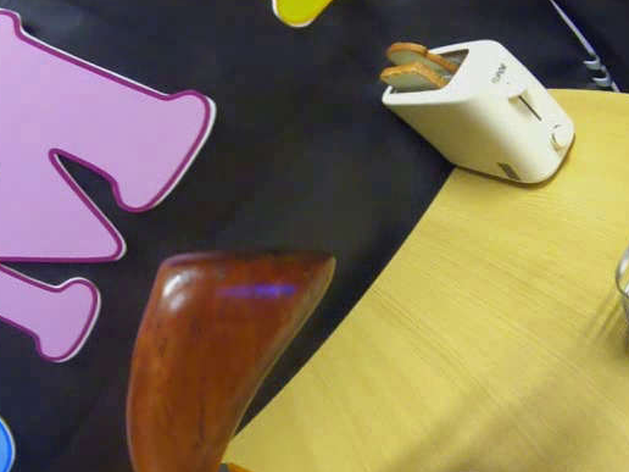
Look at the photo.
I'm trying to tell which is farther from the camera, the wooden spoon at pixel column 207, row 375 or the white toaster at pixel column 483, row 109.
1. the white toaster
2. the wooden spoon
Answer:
1
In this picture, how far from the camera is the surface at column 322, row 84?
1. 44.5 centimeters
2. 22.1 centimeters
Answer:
1
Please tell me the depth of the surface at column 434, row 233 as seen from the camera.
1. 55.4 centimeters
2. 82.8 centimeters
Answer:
1
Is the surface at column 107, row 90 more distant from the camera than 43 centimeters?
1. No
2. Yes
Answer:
1
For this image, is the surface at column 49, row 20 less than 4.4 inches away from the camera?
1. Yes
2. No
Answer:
2
